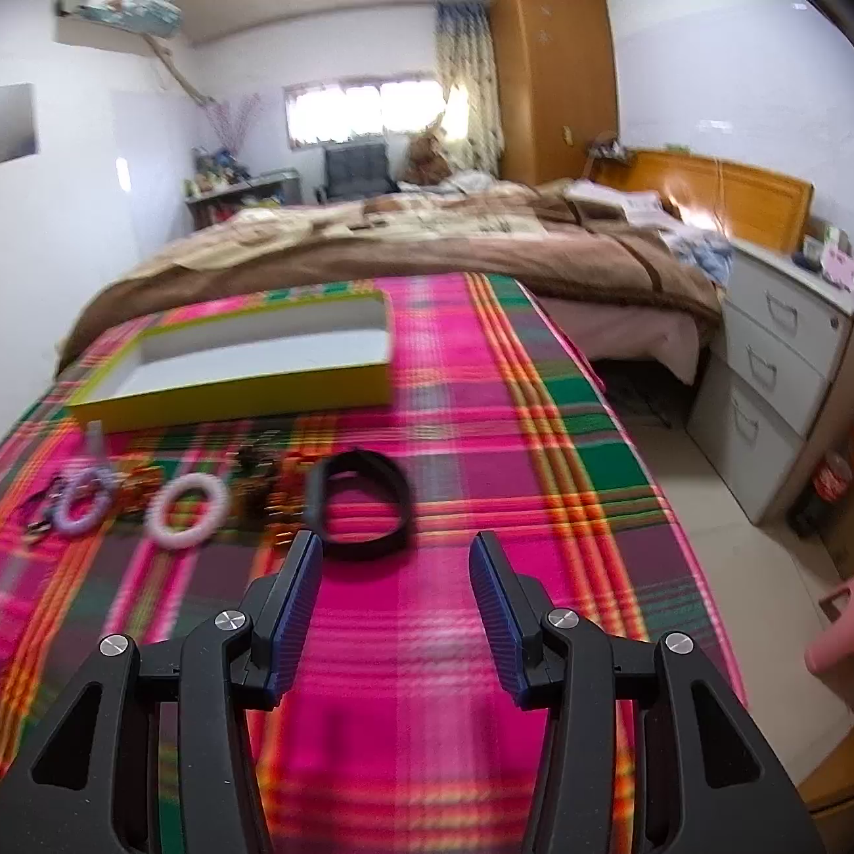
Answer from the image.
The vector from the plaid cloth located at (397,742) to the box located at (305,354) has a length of 0.30 m.
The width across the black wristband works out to 0.05 m.
